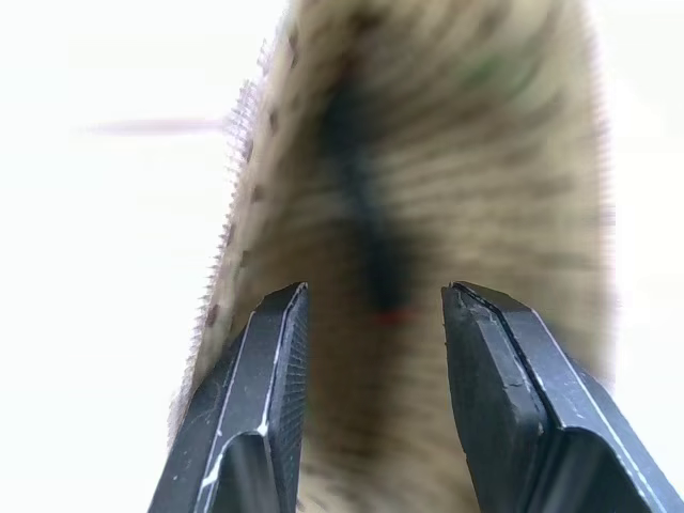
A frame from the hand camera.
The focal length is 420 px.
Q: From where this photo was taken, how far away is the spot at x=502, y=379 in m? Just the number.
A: 0.063
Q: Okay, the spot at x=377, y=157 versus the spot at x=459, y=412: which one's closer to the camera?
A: spot at x=459, y=412
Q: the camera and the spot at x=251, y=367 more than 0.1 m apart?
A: no
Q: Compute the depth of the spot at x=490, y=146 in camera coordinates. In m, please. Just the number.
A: 0.128
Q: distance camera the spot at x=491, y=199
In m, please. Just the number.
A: 0.136
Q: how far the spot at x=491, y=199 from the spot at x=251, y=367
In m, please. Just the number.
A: 0.101
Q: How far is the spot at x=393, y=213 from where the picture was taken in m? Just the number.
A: 0.149
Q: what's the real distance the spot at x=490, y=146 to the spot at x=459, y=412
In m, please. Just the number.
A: 0.081
